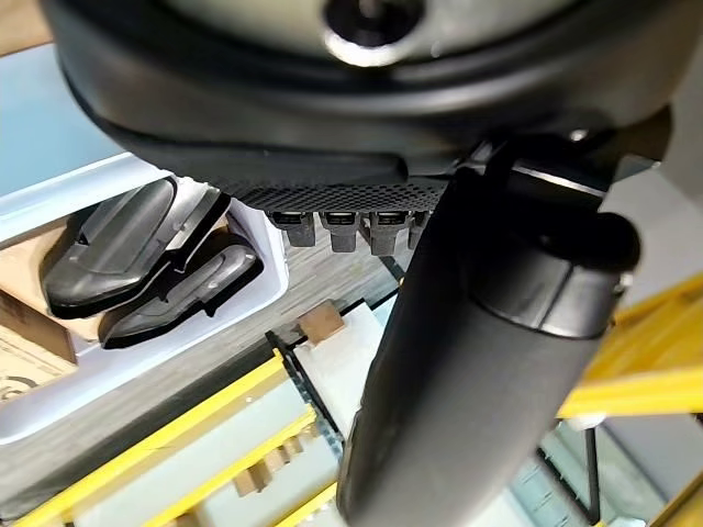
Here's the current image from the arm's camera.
i need the depth for the surface at <325, 197>
I need it in millimeters. Reply in plain English. Roughly 84 mm from the viewpoint.
Depth to the surface at <134, 254>, please. I need it in millimeters. Reply in plain English. I'd say 448 mm.
Say the depth of the surface at <309, 210>. I need it in millimeters. Reply in plain English. The camera is 100 mm from the surface at <309, 210>.
Which is the more faraway one, the surface at <204, 227> or the surface at <576, 133>? Reply in plain English. Probably the surface at <204, 227>.
